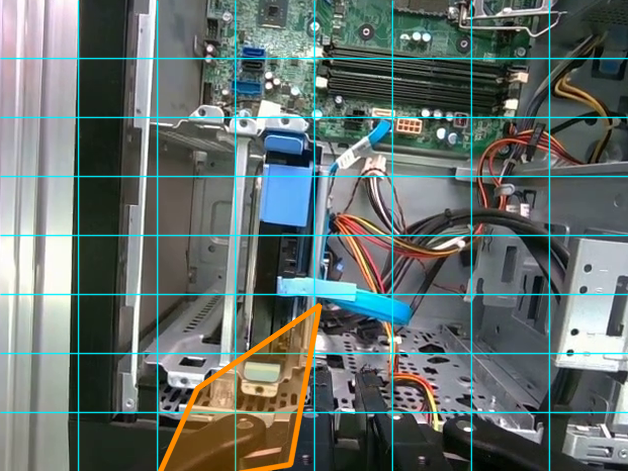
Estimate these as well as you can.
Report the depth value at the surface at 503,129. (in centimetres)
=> 31.6 centimetres or so.
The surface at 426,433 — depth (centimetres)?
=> I'd say 10.5 centimetres.
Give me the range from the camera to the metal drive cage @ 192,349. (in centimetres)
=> 21.5 centimetres from the camera.
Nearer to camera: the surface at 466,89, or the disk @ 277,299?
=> The closer one is the disk @ 277,299.
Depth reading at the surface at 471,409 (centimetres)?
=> The surface at 471,409 sits about 21.9 centimetres away.
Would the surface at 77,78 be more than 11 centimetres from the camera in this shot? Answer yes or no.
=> yes
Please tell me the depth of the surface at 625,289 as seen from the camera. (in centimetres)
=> Depth: 18.2 centimetres.
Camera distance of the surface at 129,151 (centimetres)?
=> It's 16.7 centimetres away.
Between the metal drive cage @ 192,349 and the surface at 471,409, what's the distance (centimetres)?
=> My estimate is 15.7 centimetres.
